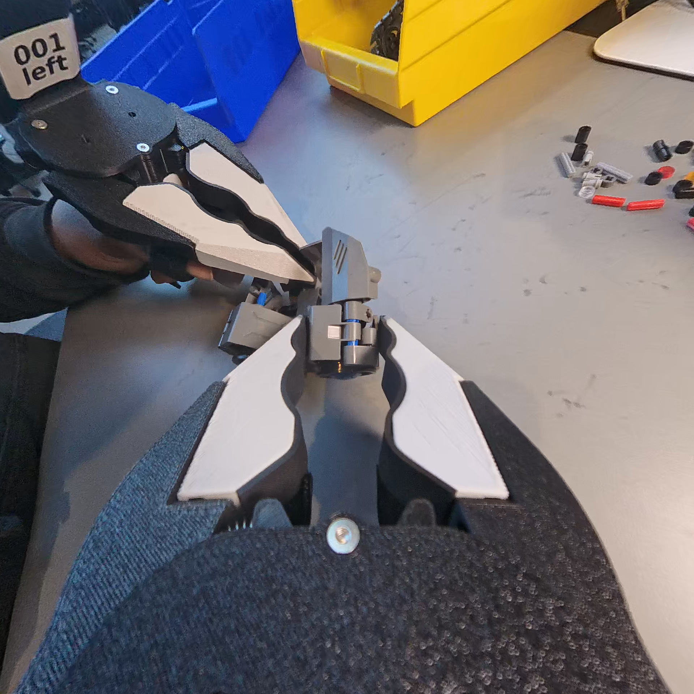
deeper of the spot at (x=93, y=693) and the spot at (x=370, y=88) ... the spot at (x=370, y=88)
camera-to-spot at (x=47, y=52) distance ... 13.4 centimetres
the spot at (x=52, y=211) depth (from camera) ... 19.3 centimetres
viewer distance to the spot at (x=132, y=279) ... 25.7 centimetres
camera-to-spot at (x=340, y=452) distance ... 16.2 centimetres
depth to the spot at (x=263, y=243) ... 16.2 centimetres
